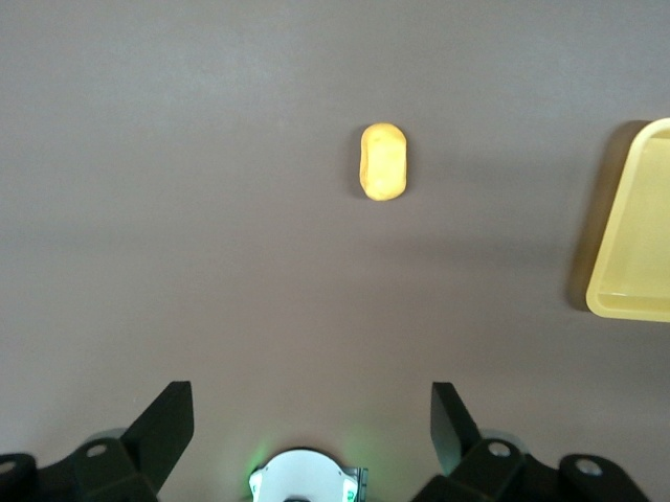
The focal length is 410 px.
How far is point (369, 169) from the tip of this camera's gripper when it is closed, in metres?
0.352

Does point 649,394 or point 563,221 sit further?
point 649,394

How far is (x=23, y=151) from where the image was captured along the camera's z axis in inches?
20.98

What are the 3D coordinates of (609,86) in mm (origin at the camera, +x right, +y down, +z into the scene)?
(318, -199, 471)

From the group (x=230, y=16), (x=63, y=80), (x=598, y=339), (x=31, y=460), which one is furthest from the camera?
(x=598, y=339)

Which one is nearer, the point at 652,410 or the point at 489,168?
the point at 489,168

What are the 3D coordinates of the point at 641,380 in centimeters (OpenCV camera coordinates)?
(44.5, 18.3, 59.0)

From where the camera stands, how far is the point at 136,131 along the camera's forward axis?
1.695ft

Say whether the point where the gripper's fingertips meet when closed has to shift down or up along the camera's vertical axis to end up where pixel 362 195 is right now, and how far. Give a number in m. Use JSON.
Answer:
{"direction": "up", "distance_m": 0.141}

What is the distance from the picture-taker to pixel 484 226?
1.750 ft

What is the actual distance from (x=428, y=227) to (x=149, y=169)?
1.235 ft

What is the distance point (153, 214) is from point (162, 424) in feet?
1.582

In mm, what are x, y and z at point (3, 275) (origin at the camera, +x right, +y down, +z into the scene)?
(-495, 30, 595)

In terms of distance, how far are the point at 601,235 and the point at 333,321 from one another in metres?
0.378

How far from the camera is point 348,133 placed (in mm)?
505

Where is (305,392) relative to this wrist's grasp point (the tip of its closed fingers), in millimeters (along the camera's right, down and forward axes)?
(-41, 152, 468)

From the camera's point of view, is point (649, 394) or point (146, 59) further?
point (649, 394)

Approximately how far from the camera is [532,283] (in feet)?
1.819

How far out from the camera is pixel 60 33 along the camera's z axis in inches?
19.07

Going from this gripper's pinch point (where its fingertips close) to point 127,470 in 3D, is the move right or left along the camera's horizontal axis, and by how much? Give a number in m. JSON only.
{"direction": "left", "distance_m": 0.038}

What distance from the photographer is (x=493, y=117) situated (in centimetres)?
48.9

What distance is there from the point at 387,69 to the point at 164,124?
0.286m

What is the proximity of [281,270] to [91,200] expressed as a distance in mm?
275

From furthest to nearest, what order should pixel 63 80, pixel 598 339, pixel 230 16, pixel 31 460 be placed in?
pixel 598 339, pixel 63 80, pixel 230 16, pixel 31 460

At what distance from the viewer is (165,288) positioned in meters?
0.586

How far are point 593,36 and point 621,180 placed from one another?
0.171m

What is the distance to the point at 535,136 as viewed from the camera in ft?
1.620
